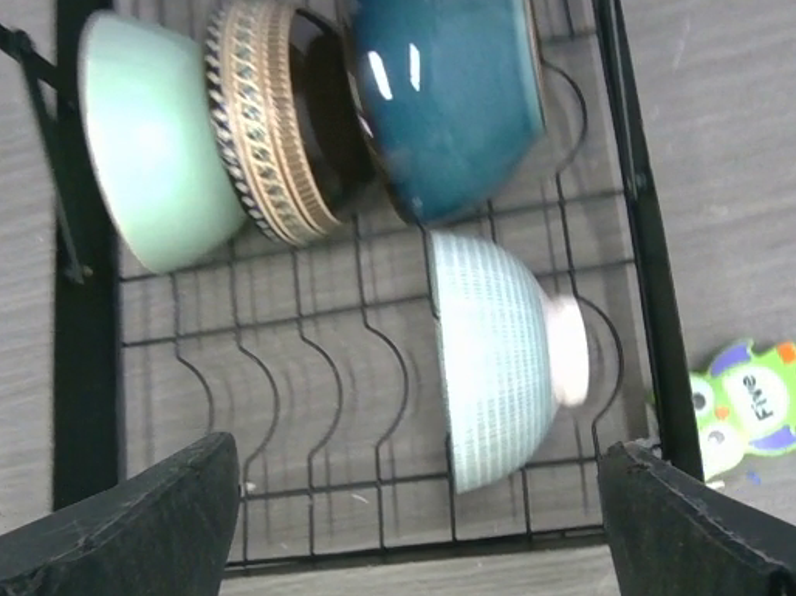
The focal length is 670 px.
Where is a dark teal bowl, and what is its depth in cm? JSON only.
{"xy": [442, 48], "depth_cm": 25.2}
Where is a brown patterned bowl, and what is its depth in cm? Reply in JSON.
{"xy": [291, 143], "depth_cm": 27.5}
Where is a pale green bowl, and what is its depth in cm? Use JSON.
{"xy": [158, 169], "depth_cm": 28.4}
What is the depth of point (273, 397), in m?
0.367
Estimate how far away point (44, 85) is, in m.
0.339
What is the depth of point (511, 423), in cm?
24.8
